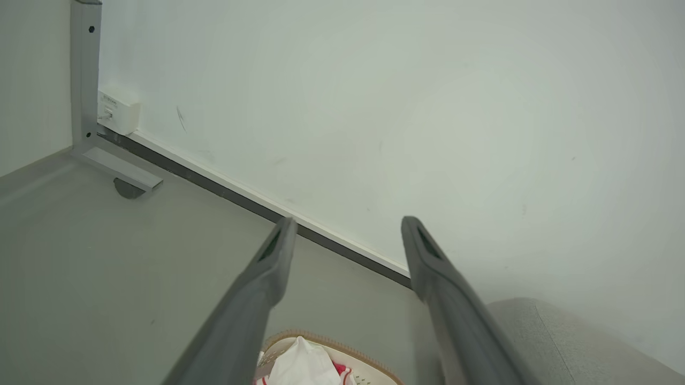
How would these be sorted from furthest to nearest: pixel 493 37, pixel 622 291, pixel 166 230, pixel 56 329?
pixel 622 291
pixel 166 230
pixel 493 37
pixel 56 329

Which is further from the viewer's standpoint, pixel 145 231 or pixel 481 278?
pixel 481 278

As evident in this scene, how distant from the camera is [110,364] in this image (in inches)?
15.32

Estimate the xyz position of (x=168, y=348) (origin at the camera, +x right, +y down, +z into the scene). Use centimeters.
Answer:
(-30.5, 25.2, 44.4)

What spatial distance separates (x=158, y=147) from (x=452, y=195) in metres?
0.793

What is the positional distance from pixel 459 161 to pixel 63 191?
2.960 ft

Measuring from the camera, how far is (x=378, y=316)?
739 mm

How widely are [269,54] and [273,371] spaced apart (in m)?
0.605

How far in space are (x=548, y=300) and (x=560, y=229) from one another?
313 mm

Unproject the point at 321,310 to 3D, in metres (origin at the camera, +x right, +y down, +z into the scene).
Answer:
(-0.053, 0.269, 0.661)

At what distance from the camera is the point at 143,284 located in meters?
0.494

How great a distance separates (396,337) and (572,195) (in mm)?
600

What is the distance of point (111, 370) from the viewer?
1.261ft

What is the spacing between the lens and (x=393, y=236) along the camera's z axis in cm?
78.4

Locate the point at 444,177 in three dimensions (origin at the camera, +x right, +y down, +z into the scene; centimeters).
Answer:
(26.2, -6.9, 66.8)

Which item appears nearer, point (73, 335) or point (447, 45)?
point (73, 335)

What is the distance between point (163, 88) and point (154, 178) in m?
0.221

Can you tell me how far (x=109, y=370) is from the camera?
0.384 m

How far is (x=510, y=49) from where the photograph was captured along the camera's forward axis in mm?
508

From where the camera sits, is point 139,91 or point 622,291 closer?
point 139,91

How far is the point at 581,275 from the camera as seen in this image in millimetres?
799

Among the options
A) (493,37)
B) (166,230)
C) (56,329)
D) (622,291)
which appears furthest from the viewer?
(622,291)

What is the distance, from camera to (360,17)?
50.5 cm
